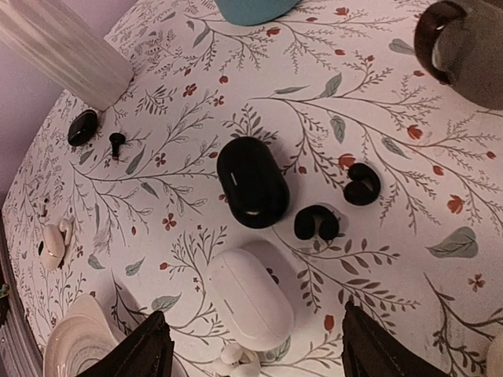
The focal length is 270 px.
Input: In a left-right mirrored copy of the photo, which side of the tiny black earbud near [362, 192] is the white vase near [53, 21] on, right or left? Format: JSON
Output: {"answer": "right"}
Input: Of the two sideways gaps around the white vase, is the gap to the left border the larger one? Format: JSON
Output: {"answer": "no"}
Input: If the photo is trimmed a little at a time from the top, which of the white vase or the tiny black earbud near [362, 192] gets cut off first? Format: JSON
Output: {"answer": "the white vase"}
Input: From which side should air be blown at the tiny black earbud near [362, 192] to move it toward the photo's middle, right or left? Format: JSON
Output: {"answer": "right"}
